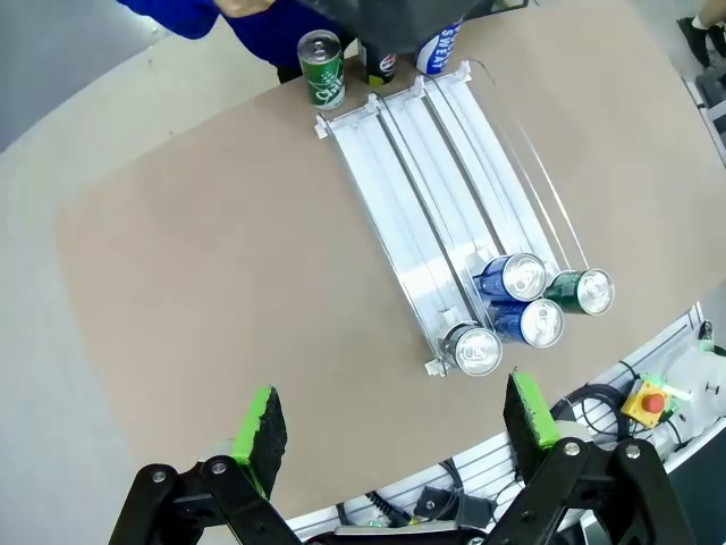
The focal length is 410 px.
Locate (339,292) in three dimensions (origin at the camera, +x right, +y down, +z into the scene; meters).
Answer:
(-0.031, 0.020, 0.551)

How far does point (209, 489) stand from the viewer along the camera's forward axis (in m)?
0.09

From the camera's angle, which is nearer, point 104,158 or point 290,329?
point 290,329

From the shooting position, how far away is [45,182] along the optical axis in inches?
56.94

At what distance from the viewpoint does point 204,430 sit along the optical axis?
543 millimetres

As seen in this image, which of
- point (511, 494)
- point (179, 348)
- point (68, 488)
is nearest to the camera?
point (179, 348)

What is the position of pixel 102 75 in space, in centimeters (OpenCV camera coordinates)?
(-121.0, -94.2, 147.7)

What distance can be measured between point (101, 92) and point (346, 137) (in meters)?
1.62

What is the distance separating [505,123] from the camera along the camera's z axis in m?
0.56

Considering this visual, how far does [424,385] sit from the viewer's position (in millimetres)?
547

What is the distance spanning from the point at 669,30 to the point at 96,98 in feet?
9.96

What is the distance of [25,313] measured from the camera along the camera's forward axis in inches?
55.32

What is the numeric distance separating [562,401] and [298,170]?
1.983ft

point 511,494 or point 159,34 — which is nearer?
point 511,494

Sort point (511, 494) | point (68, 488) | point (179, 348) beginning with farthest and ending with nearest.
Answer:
point (68, 488) → point (511, 494) → point (179, 348)

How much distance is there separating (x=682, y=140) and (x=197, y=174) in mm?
842

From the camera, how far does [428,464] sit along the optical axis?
541 mm

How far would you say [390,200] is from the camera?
55.1 cm

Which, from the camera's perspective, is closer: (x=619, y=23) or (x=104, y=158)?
(x=619, y=23)

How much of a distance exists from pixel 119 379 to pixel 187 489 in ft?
1.86

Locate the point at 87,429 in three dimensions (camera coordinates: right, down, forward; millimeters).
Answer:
(-1162, 642, 1381)

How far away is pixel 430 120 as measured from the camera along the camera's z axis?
0.56m

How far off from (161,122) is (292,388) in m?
1.42
